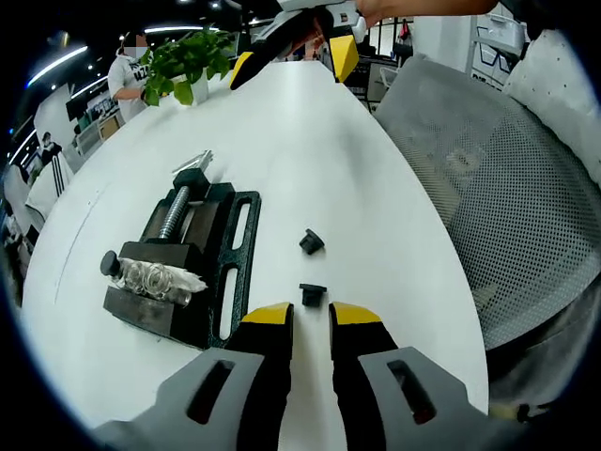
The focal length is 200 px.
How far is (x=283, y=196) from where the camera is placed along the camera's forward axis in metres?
0.21

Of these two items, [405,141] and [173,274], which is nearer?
[173,274]

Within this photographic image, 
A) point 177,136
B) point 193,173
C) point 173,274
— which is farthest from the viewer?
point 177,136

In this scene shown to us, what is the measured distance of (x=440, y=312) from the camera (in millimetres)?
119

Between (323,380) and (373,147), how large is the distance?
0.29 m

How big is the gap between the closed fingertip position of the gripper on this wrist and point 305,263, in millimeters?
46

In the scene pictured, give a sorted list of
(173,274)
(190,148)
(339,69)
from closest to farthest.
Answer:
(173,274), (339,69), (190,148)

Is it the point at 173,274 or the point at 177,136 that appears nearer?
the point at 173,274

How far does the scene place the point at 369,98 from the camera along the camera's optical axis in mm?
2328

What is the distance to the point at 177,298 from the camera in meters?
0.09

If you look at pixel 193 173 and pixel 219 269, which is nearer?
pixel 219 269

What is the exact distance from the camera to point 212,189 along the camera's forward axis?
0.18 metres

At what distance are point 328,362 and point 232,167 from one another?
245 mm

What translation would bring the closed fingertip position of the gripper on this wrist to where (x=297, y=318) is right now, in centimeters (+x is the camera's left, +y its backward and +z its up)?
(1.1, -1.1, -1.0)

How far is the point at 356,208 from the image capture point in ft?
0.63

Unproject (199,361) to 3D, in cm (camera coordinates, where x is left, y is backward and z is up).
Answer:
(4.0, -5.0, -5.2)

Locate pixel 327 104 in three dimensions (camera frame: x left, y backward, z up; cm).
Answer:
(-4.4, -41.1, 26.9)

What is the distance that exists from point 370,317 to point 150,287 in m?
0.13

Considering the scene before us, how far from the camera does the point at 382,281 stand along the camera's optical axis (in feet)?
0.47

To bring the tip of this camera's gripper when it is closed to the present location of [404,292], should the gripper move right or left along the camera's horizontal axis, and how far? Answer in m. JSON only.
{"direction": "right", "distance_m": 0.071}

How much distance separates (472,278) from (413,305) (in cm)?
8.1

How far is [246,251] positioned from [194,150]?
0.25 m

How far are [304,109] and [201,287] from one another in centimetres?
40.5

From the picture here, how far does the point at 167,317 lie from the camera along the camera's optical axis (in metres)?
0.08

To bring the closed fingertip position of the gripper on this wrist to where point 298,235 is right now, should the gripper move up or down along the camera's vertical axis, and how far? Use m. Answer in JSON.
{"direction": "up", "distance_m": 0.044}

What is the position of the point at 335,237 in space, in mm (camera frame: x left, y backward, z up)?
(-24, -171, -16)

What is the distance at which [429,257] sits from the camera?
0.501 feet
